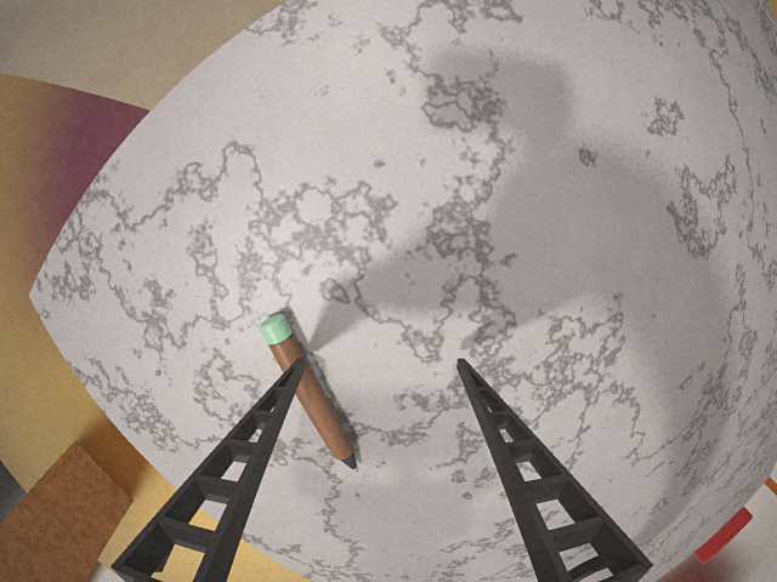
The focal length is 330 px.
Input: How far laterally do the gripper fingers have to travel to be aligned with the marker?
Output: left by 4 centimetres
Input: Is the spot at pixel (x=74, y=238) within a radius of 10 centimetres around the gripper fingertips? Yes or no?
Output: no
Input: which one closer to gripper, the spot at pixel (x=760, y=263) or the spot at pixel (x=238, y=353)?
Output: the spot at pixel (x=238, y=353)
